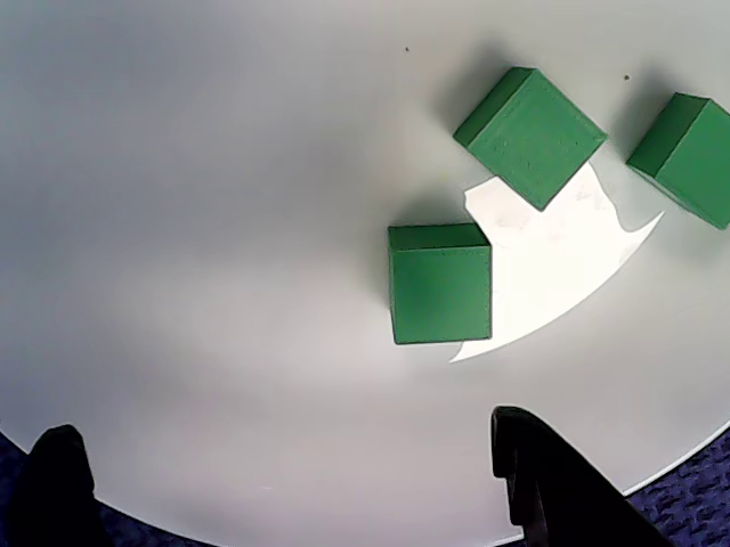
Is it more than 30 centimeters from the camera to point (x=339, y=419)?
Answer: no
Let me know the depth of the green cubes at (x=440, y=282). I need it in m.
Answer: about 0.132 meters
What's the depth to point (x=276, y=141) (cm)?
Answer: about 14.0 centimeters
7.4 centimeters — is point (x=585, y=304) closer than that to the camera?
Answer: no
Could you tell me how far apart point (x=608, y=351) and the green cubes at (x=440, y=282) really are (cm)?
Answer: about 6.2 centimeters
